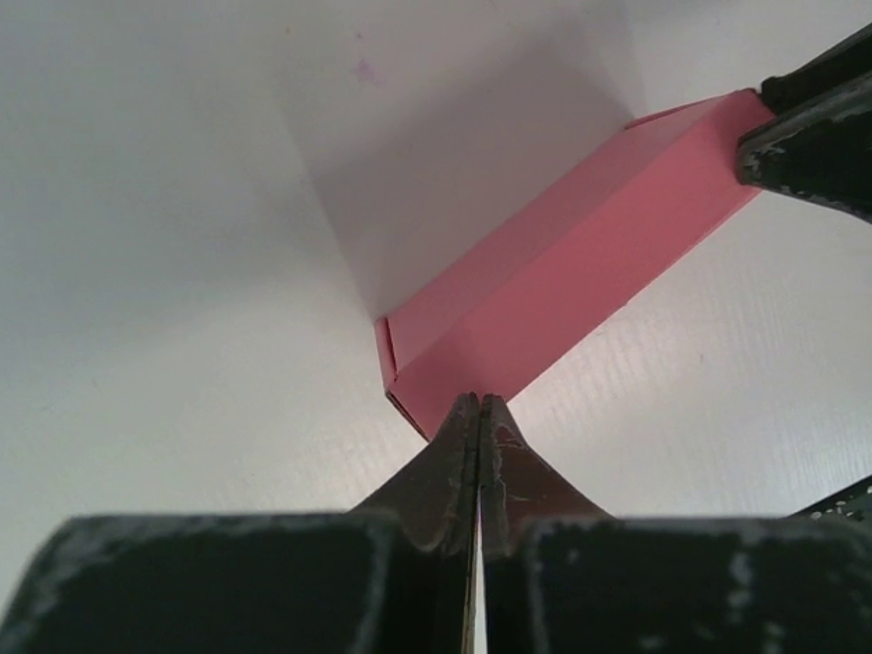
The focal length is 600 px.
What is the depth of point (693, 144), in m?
0.156
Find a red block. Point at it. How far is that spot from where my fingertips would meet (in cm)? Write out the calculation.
Where the fingertips would meet: at (479, 408), depth ≈ 14.9 cm
Red block: at (580, 251), depth ≈ 15.4 cm
Forward = object depth - fingertip depth = 15.4 - 14.9 = 0.5 cm
Right of the fingertips ≈ 2.6 cm
Down from the fingertips ≈ -4.0 cm
Distance = √(forward² + right² + down²) = √(0.5² + 2.6² + (-4.0)²) = 4.8 cm
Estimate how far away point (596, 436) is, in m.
0.264
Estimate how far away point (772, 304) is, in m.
0.267
